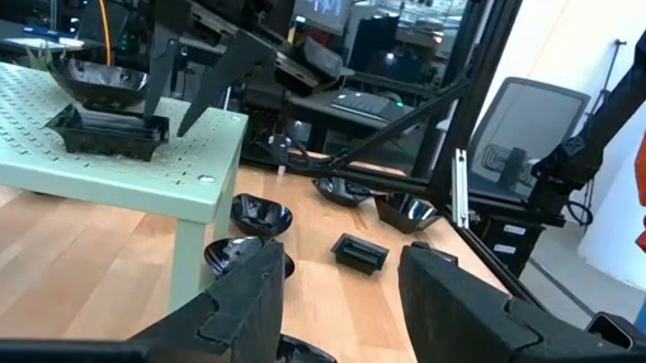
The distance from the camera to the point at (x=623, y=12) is 235.4 centimetres.
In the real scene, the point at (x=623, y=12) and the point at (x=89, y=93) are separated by 287.4 centimetres, point to point.
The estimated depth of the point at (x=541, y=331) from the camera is 6.2 centimetres.
